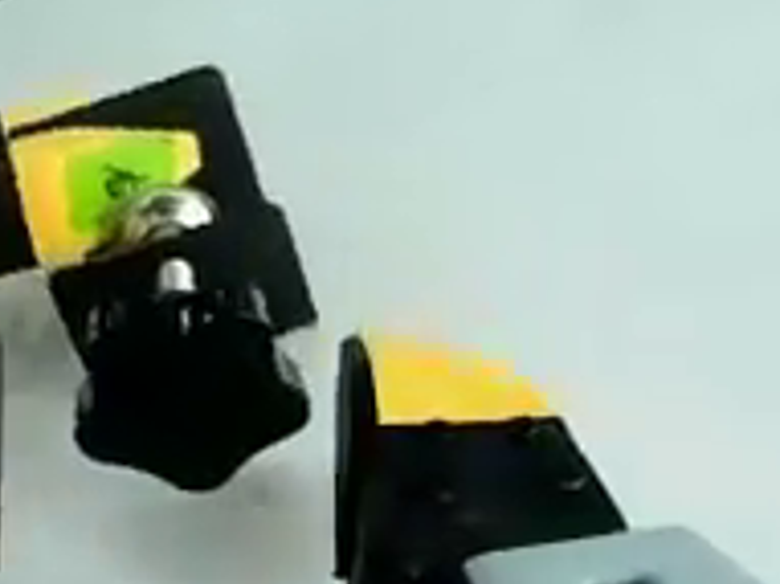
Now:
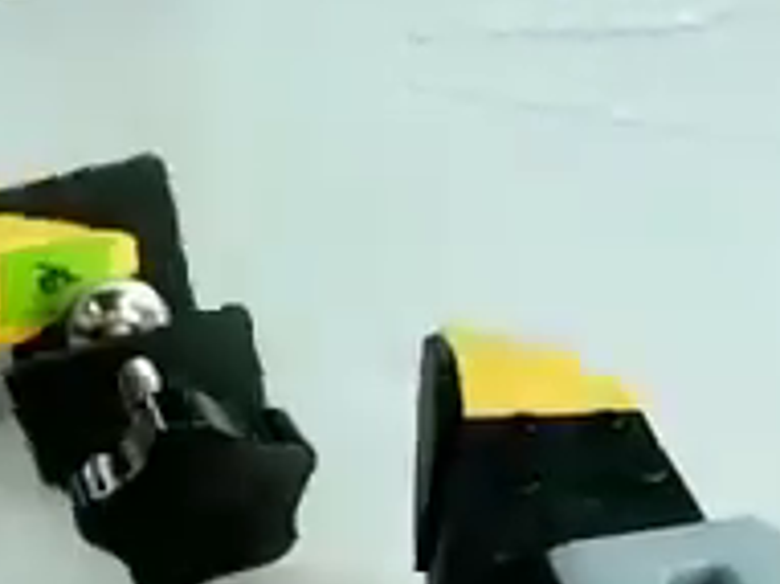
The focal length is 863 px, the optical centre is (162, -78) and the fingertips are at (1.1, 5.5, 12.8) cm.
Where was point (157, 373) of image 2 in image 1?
[193, 273]
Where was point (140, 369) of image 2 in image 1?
[178, 270]
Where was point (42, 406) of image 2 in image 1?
[88, 310]
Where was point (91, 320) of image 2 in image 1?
[145, 225]
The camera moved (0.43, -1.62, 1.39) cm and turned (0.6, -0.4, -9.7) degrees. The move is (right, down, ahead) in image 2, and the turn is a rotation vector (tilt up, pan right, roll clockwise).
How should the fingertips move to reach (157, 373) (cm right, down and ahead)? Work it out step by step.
In image 1: (193, 273)
Lens distortion: too large to triangulate
Estimated depth ≈ 13.5 cm
Right of the camera ≈ -0.1 cm
Down from the camera ≈ 7.8 cm
From the fingertips = (right, down, depth) − fingertips = (-0.1, 7.8, 13.5) − (1.1, 5.5, 12.8) = (-1.2, 2.3, 0.7) cm
Between the fingers? no
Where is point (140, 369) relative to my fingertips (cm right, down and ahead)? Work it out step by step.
In image 1: (178, 270)
Lens distortion: too large to triangulate
Estimated depth ≈ 13.6 cm
Right of the camera ≈ -0.4 cm
Down from the camera ≈ 7.8 cm
From the fingertips = (right, down, depth) − fingertips = (-0.4, 7.8, 13.6) − (1.1, 5.5, 12.8) = (-1.5, 2.3, 0.8) cm
Between the fingers? no
